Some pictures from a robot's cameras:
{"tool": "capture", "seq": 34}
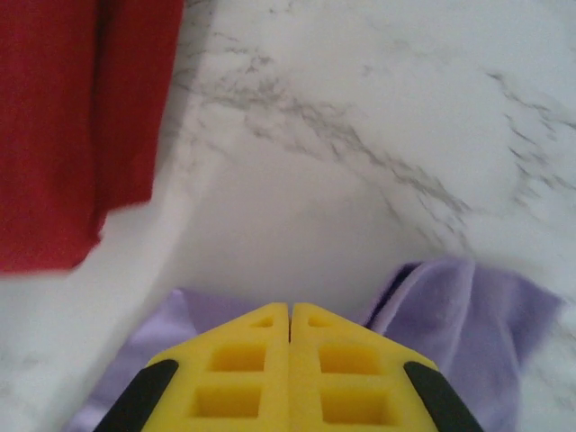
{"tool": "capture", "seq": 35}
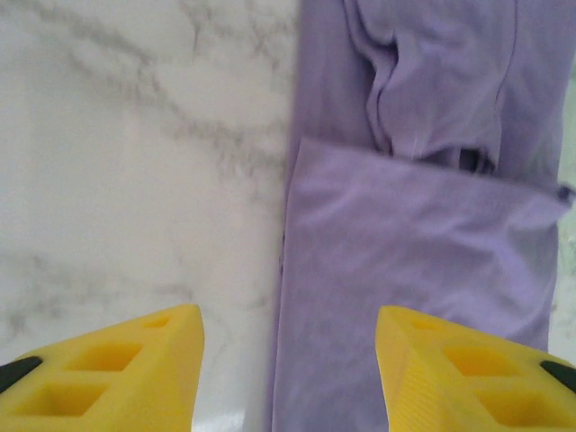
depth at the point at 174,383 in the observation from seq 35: 7.4 centimetres
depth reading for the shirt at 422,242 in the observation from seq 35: 21.2 centimetres
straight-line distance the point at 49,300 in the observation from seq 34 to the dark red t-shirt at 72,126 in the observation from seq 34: 8.2 centimetres
